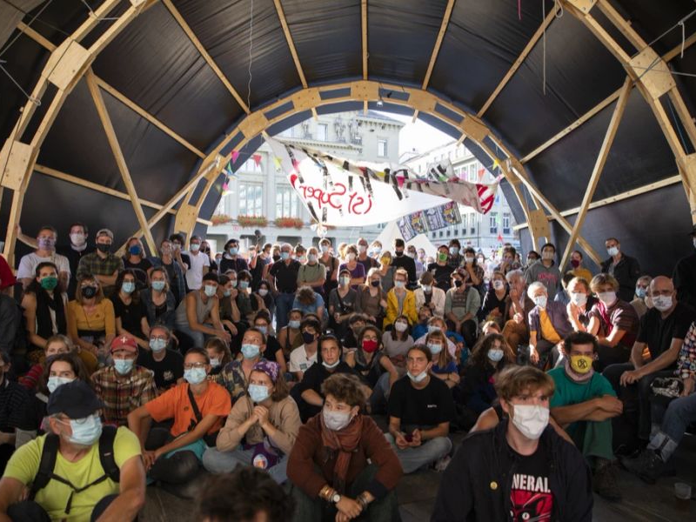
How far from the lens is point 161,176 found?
35.8ft

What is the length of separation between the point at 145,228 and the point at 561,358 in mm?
6976

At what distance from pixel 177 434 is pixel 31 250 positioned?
4.59 m

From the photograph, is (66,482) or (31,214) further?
(31,214)

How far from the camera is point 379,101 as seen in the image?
39.4 ft

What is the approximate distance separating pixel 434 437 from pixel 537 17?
6.79m

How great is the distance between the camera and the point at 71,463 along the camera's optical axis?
2.85 meters

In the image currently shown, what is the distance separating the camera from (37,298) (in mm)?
5537

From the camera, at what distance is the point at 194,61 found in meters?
9.38

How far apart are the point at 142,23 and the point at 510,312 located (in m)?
7.03

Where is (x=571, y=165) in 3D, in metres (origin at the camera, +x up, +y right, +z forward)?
(1.83, 4.29, 10.01)

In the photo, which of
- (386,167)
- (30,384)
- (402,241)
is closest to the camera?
(30,384)

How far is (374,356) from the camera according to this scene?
6518 mm

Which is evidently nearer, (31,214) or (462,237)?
(31,214)

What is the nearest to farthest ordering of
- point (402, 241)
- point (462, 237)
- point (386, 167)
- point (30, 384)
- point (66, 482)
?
point (66, 482) < point (30, 384) < point (402, 241) < point (386, 167) < point (462, 237)

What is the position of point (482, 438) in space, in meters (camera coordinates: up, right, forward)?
(-0.85, 0.65, 2.51)

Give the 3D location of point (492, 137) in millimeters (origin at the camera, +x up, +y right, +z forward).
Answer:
(2790, 3262, 11746)

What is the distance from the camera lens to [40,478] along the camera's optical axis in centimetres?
278

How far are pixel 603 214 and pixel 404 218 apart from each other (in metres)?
8.01

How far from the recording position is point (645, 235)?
8157 mm

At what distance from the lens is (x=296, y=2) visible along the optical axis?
887cm

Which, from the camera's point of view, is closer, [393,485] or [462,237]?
[393,485]

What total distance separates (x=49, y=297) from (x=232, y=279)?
299cm
